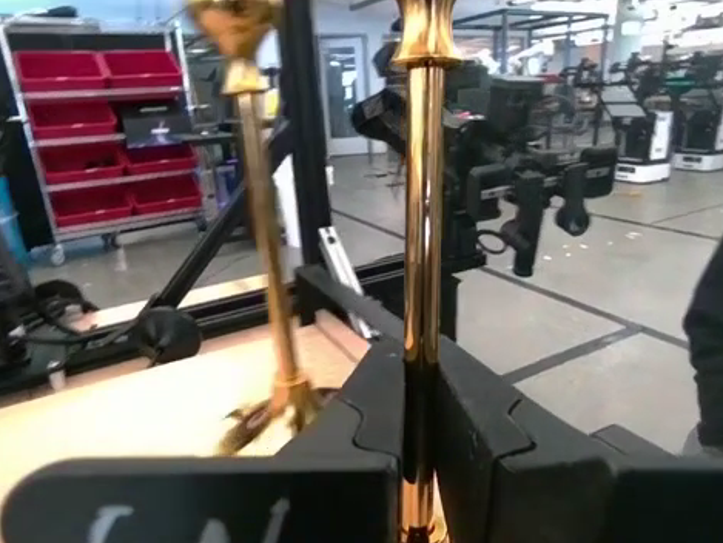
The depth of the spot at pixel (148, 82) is three hundred seventy-nine centimetres.
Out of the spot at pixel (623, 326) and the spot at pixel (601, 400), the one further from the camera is the spot at pixel (623, 326).
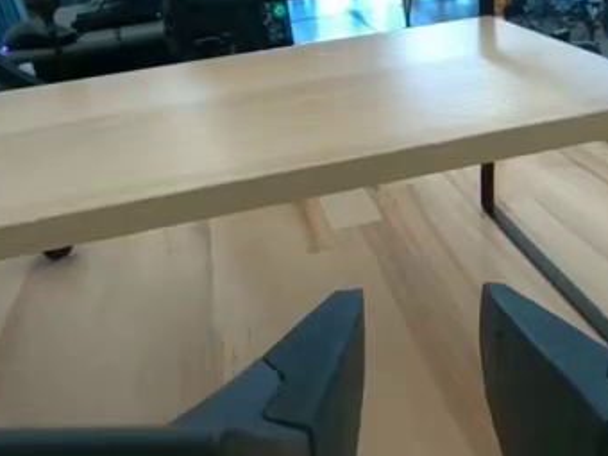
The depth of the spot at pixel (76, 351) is thirty-eight centimetres.
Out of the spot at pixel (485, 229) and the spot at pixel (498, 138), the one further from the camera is the spot at pixel (485, 229).
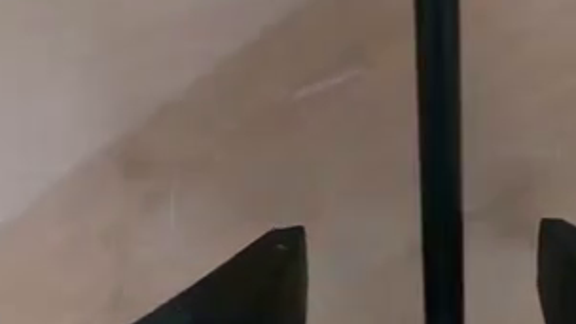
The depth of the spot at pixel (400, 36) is ten centimetres.
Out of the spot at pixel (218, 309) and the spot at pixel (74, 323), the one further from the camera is the spot at pixel (74, 323).
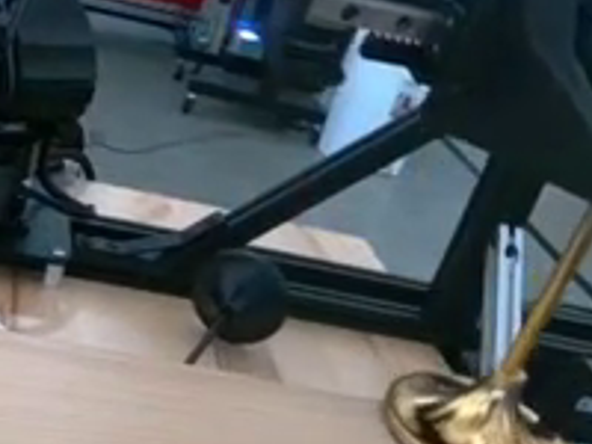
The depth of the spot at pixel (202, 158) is three hundred forty-seven centimetres.
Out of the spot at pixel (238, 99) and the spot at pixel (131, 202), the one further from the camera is the spot at pixel (238, 99).
